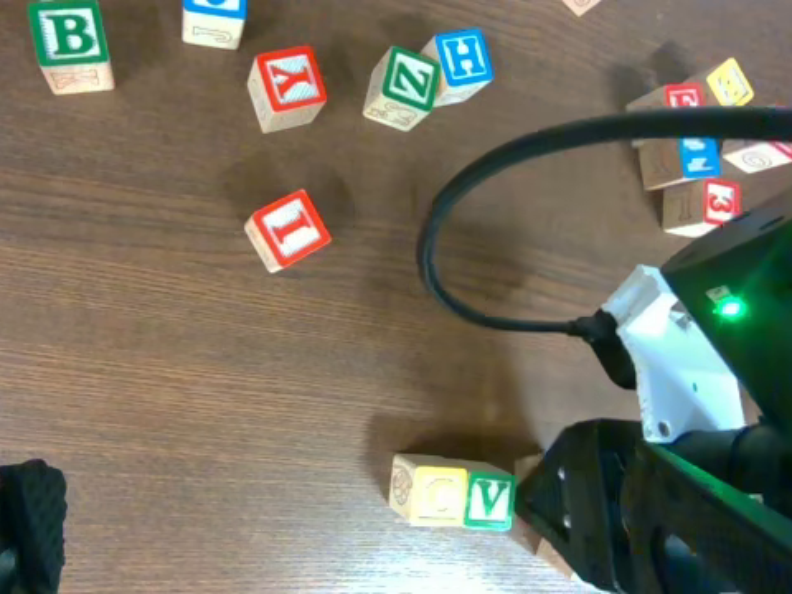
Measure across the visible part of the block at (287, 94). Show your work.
True size ≈ 3.7 cm
Edges: (275, 52), (297, 124)
Size in pixels = √((297 − 275)² + (124 − 52)²) = 75 px
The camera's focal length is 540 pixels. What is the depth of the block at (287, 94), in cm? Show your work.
Distance = focal length × true size / size in pixels = 540 × 3.7 / 75 = 26.6 cm
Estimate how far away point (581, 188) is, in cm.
35.2
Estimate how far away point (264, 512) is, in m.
0.283
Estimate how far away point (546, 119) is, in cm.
34.8
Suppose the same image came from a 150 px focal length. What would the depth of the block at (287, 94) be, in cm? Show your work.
Distance = focal length × true size / size in pixels = 150 × 3.7 / 75 = 7.4 cm
